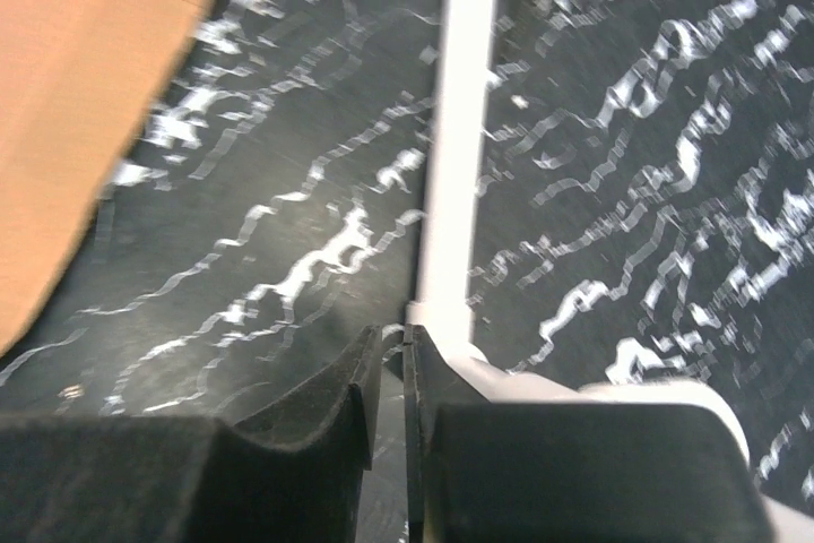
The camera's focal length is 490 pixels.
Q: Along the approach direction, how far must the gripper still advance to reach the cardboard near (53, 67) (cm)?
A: 14.4 centimetres.
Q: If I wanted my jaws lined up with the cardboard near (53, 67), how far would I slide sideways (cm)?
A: 16.2 centimetres to the left, roughly.
